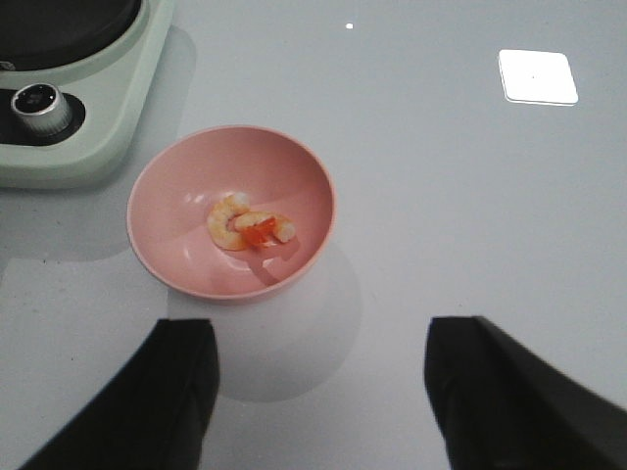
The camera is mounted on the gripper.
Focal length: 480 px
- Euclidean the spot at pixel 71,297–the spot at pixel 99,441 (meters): 0.298
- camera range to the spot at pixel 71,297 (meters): 0.340
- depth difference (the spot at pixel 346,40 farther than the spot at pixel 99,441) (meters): 0.414
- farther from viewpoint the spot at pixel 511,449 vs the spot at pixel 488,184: spot at pixel 488,184
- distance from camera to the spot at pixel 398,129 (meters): 0.428
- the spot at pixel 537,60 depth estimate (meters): 0.480
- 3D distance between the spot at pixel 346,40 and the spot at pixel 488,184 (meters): 0.208
